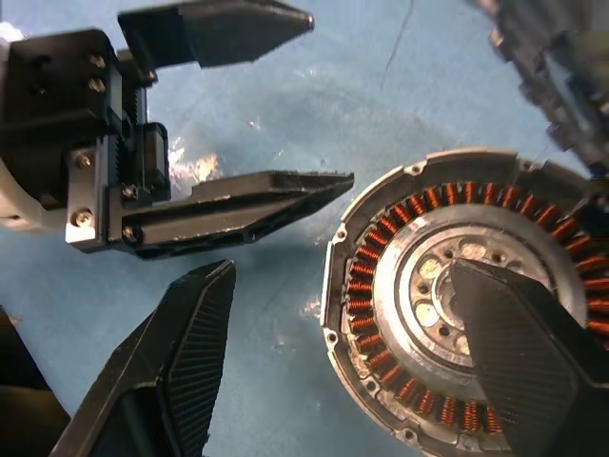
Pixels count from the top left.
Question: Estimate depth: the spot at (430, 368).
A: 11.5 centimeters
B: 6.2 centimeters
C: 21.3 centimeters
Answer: A

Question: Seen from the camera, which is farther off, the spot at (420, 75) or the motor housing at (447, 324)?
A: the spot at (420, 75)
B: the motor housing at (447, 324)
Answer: A

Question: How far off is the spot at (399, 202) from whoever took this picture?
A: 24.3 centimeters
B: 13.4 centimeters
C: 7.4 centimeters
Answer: B

